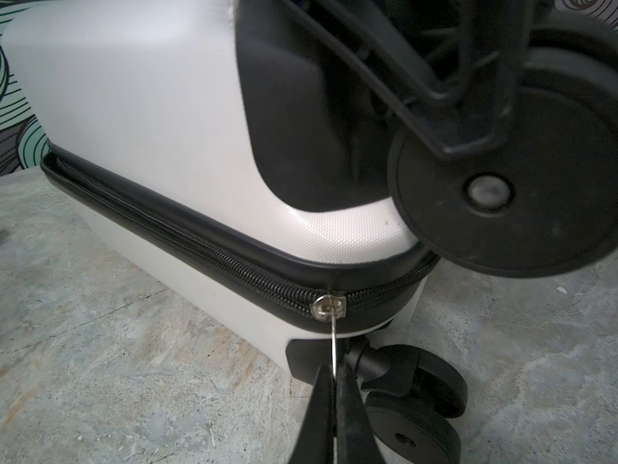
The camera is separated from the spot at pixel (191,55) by 0.086 meters.
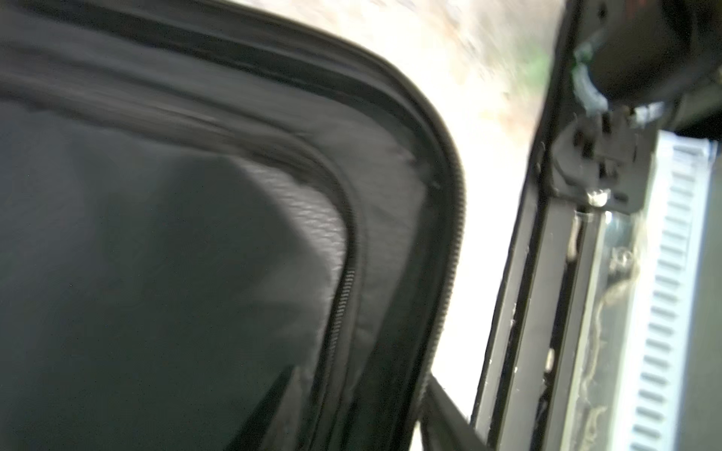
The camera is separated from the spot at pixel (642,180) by 0.187 meters.
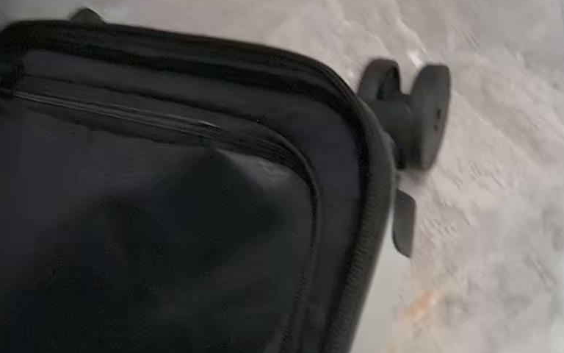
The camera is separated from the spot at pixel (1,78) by 0.281 meters.
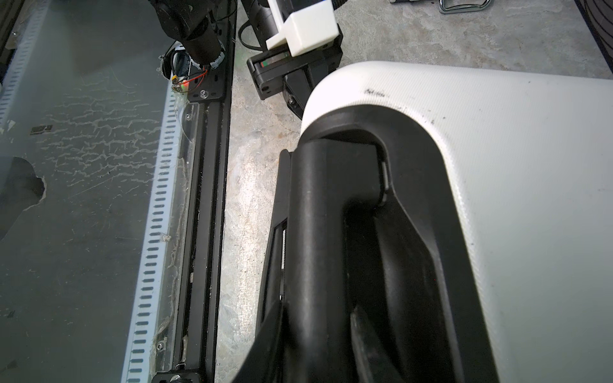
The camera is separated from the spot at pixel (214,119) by 0.408 meters.
